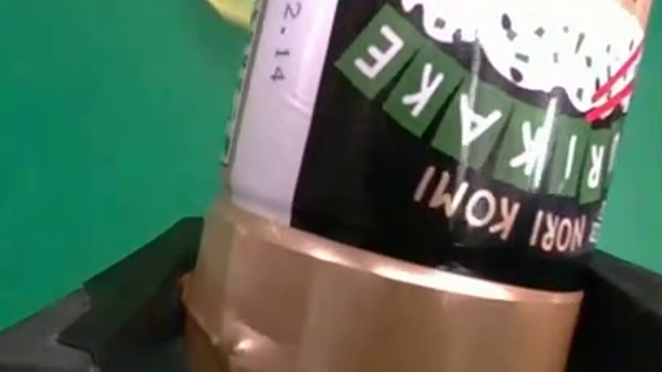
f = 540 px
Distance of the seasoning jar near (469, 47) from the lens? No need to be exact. Approximately 64 millimeters
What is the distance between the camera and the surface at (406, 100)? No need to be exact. Approximately 64 millimeters
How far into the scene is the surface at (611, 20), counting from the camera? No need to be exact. Approximately 70 millimeters
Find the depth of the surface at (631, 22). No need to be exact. Approximately 72 millimeters
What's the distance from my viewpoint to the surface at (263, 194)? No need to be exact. Approximately 71 millimeters
